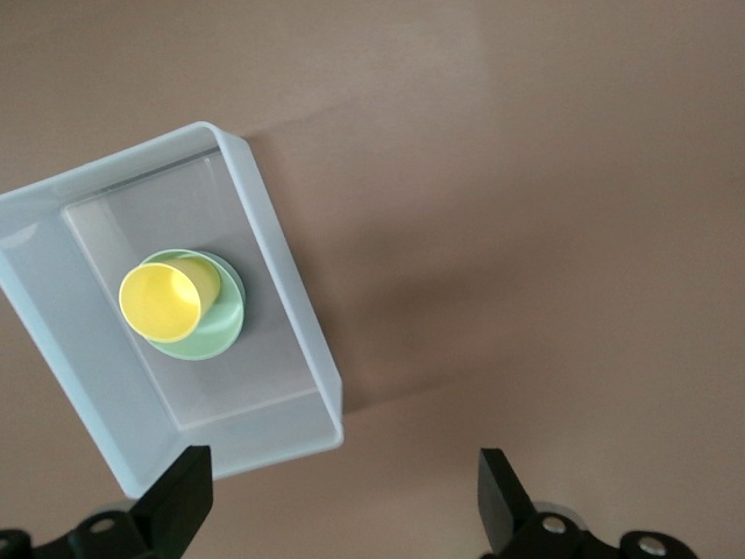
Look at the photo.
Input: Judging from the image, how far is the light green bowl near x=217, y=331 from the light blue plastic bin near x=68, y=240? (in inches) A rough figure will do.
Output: around 8 in
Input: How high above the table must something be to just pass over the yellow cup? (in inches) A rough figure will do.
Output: around 4 in
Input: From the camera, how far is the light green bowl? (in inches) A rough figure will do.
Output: around 19 in
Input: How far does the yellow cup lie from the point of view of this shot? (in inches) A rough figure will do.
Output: around 17 in
